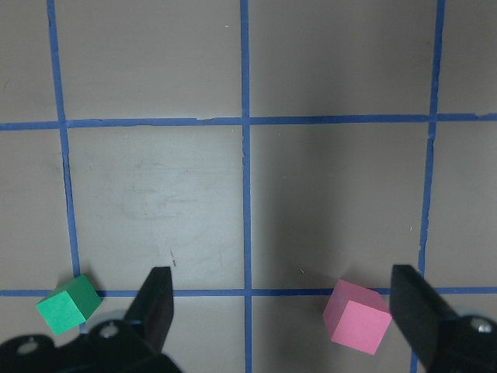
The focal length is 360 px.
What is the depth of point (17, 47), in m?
0.447
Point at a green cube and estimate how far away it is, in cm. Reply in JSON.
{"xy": [71, 303], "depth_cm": 45.3}
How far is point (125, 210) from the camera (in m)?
0.482
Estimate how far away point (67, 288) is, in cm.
45.8
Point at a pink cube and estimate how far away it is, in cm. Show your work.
Pixel: (358, 318)
Edge pixels: (327, 306), (386, 328)
Size in pixels = √((386 − 327)² + (328 − 306)²) = 63 px
Actual size ≈ 7.8 cm
Depth = focal length × actual size / size in pixels = 360 × 7.8 / 63 = 44.6 cm
